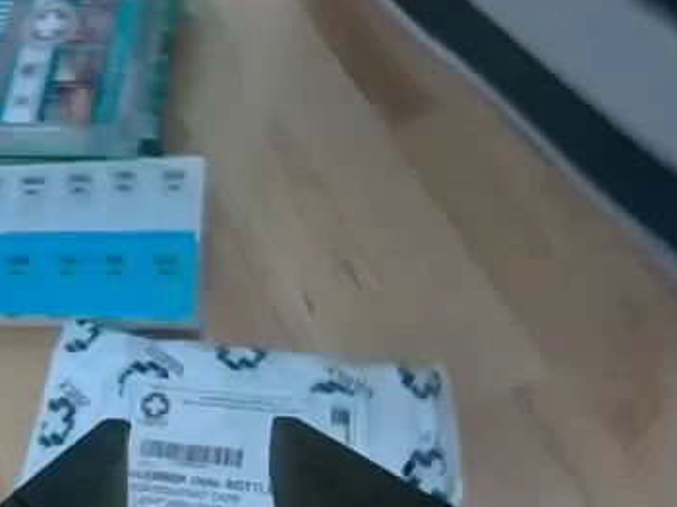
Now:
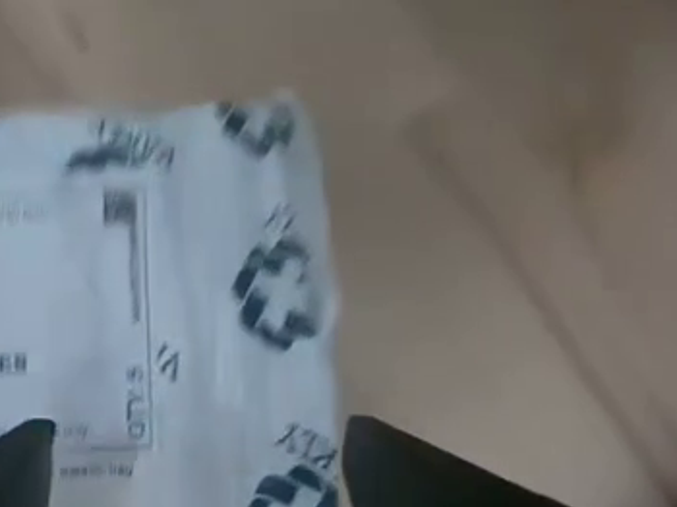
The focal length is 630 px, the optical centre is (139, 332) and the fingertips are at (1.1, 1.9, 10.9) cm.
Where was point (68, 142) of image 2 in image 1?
[312, 375]
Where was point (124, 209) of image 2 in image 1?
[343, 417]
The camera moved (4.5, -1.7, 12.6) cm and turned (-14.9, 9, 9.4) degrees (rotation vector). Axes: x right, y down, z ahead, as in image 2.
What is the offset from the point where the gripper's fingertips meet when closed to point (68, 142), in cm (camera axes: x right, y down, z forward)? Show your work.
Same point in image 1: (312, 375)
Lens distortion: small
Without the rotation = (312, 375) rotated by (14.9, -9, -9.4) degrees = (203, 190)
Parallax in x = 203 - 68 = 135 px
Pixels from centre = 203 - 139 = 64 px
Depth = (focal length * move right - pixels from centre * move ahead) / parallax = (630 * 4.5 - 64 * 12.6) / 135 = (2835 - 806.4) / 135 = 2028.6 / 135 = 15.0 cm
Right of the camera = (x - centre x) * depth / focal length = (68 - 139) * 15.0 / 630 = -1.7 cm
Down from the camera = (y - centre y) * depth / focal length = (142 - 332) * 15.0 / 630 = -4.5 cm
Offset = (right, down, depth) - fingertips = (-1.7, -4.5, 15.0) - (1.1, 1.9, 10.9) = (-2.8, -6.4, 4.1) cm
Would the fingertips close on that exact spot? no
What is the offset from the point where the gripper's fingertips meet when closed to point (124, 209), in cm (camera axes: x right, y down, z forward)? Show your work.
Same point in image 1: (343, 417)
Lens distortion: small
Without the rotation = (343, 417) rotated by (14.9, -9, -9.4) degrees = (236, 227)
Parallax in x = 236 - 124 = 112 px
Pixels from centre = 236 - 139 = 97 px
Depth = (focal length * move right - pixels from centre * move ahead) / parallax = (630 * 4.5 - 97 * 12.6) / 112 = (2835 - 1222.2) / 112 = 1612.8 / 112 = 14.4 cm
Right of the camera = (x - centre x) * depth / focal length = (124 - 139) * 14.4 / 630 = -0.3 cm
Down from the camera = (y - centre y) * depth / focal length = (209 - 332) * 14.4 / 630 = -2.8 cm
Offset = (right, down, depth) - fingertips = (-0.3, -2.8, 14.4) - (1.1, 1.9, 10.9) = (-1.4, -4.7, 3.5) cm
Would the fingertips close on that exact spot? no
